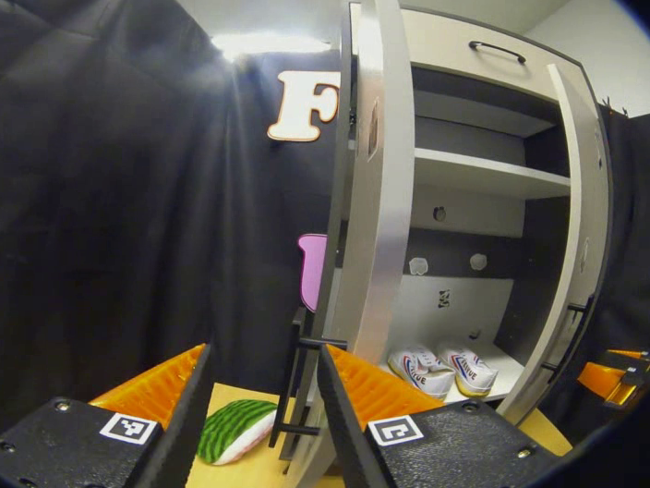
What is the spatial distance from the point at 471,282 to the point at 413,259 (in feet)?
0.573

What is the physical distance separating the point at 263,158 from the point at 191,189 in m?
0.252

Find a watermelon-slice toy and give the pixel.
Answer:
[233,433]

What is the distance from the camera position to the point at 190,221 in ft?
2.670

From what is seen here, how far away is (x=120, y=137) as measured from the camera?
0.530 meters

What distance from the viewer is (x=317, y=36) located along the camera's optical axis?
33.55 inches

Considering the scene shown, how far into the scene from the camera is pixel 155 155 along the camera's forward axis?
66.2 centimetres

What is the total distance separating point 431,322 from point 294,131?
751mm

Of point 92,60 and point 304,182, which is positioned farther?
point 304,182

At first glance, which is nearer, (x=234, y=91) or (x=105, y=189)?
(x=105, y=189)

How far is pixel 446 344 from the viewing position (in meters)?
0.642

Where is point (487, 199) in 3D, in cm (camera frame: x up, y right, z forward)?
(11.0, 40.0, 63.7)

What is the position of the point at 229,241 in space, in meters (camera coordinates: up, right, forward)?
(0.006, -0.305, 0.913)

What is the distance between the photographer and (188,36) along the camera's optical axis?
0.633m

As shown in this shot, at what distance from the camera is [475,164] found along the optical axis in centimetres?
39.0

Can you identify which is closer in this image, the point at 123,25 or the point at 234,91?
the point at 123,25

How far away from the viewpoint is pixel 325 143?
0.873 m

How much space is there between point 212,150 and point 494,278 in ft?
3.027
